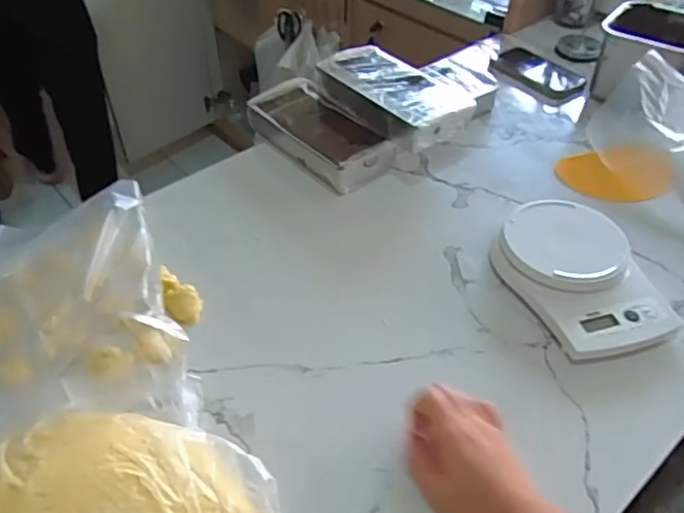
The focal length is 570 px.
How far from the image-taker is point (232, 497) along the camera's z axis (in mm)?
412

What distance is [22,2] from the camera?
1.37 m

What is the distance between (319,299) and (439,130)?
10.40 inches

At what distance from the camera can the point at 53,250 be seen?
60.3 cm

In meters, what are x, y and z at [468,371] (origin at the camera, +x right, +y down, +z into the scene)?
(0.116, 0.106, 0.538)

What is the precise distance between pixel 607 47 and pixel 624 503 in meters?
0.62

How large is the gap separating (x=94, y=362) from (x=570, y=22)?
96.3cm

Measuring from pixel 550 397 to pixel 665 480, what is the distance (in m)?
0.50

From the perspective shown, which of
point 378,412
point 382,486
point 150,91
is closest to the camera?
point 382,486

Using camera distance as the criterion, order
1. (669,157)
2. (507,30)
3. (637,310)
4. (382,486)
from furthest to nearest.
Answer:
(507,30) > (669,157) > (637,310) > (382,486)

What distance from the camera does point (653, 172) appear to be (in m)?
0.72

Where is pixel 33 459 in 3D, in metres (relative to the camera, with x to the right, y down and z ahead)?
(-0.227, 0.150, 0.413)

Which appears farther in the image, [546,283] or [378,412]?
[546,283]

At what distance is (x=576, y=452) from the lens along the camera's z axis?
0.49m

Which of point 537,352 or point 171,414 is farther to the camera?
point 537,352

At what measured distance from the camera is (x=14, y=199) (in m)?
1.97

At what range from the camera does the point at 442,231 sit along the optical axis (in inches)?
26.48

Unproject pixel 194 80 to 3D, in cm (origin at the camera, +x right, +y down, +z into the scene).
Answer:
(-50.9, -60.3, 195.3)

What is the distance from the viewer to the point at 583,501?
0.46 metres

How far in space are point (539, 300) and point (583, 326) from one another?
4.6 cm

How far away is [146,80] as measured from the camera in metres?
1.86

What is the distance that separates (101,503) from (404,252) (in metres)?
0.39

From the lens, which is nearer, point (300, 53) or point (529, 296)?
point (529, 296)
